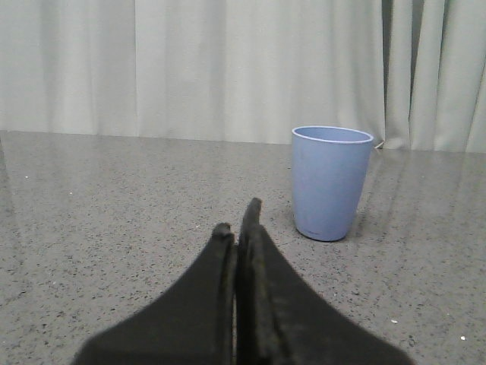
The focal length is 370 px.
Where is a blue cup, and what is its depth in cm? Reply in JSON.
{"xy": [329, 155], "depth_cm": 33.8}
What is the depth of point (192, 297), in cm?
7.5
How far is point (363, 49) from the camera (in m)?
0.734
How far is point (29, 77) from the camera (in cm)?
76.1
